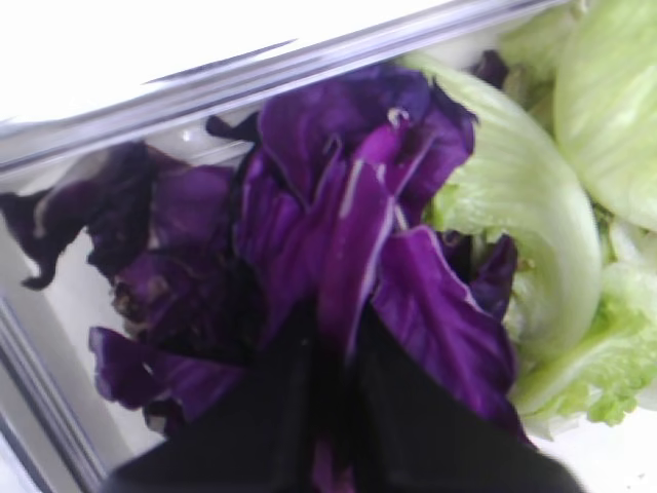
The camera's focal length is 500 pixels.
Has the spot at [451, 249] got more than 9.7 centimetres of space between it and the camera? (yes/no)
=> Yes
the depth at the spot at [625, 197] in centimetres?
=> I'd estimate 11.3 centimetres.
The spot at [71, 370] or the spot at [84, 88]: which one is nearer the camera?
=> I'd say the spot at [84, 88].
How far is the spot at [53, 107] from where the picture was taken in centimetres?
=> 12.1 centimetres, roughly.
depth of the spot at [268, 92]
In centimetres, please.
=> Roughly 10.6 centimetres.
